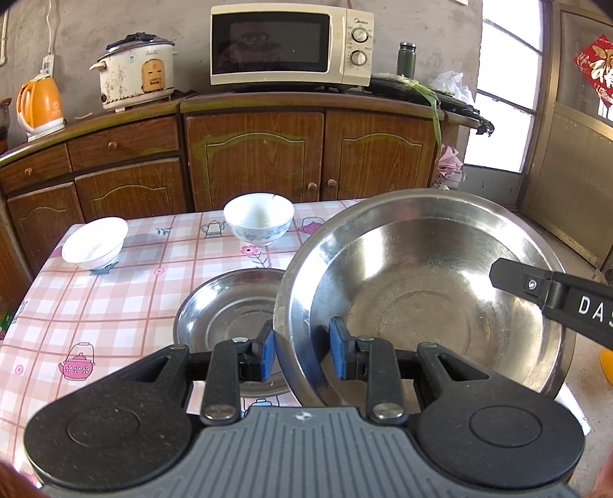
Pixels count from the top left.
Operator: Compared with the rice cooker seen at (135, 71), is the large steel basin seen at (421, 276) farther from the camera?
Robot: No
Operator: From the camera, how far is the spot at (500, 64) in cm? Use a full sentence.
Robot: Along the camera's viewing axis, the spot at (500, 64) is 115.1 cm out.
Operator: Which of the smaller steel plate seen at (230, 306) or the microwave seen at (291, 44) is the shorter distance from the camera? Use a full sentence.
Robot: Looking at the smaller steel plate seen at (230, 306) and the microwave seen at (291, 44), the camera sits closer to the smaller steel plate.
